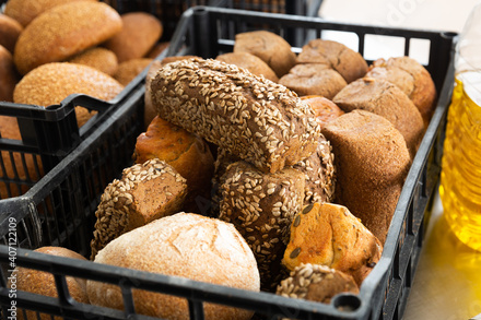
Measured from the camera, the bread roll at (184,261) is 84.2 cm away.
Measured from the camera, the dark brown bread loaf at (237,111) is 93.4 cm away.
Measured from the camera, the spot at pixel (468,111) is 114.4 cm away.
Measured from the camera, the spot at pixel (63,150) is 102.8 cm away.
Measured from the camera, the spot at pixel (198,19) is 130.2 cm away.
Measured from the camera, the spot at pixel (195,114) is 97.5 cm away.
The distance of the dark brown bread loaf at (237,111) from the bread roll at (184,261) is about 17.6 cm.
